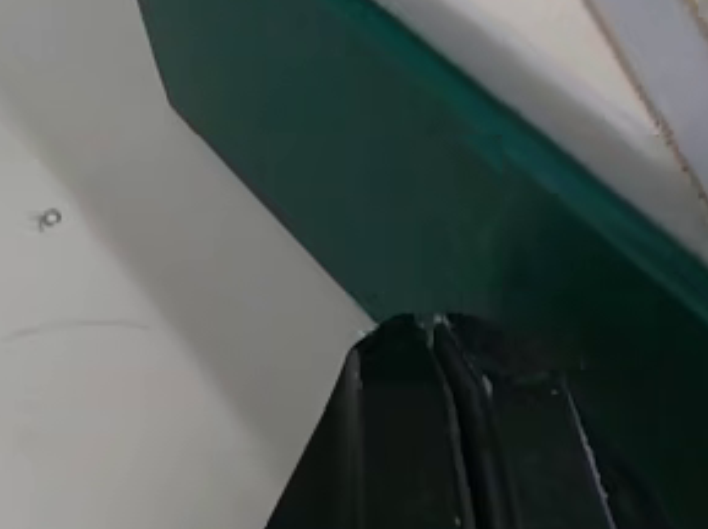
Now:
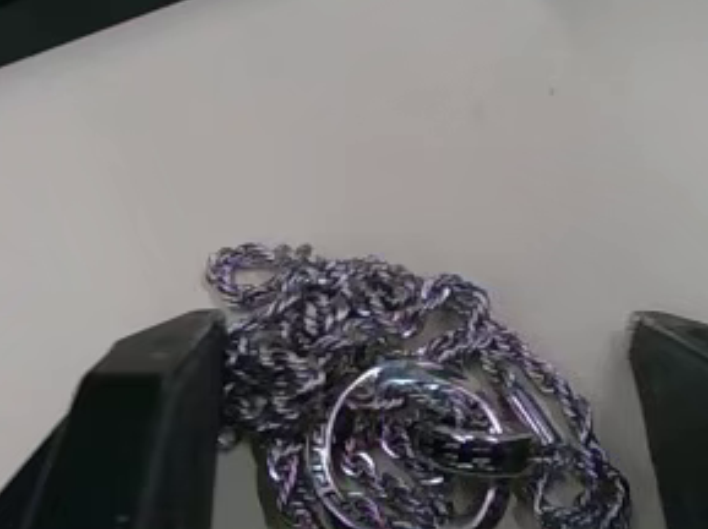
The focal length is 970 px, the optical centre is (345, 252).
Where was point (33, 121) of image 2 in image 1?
out of view
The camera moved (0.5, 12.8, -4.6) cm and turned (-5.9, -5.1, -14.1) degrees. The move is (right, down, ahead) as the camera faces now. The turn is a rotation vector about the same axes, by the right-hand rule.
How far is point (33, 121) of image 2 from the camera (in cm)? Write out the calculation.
In image 1: out of view, so can't triangulate
Estimated depth ≈ 12.4 cm
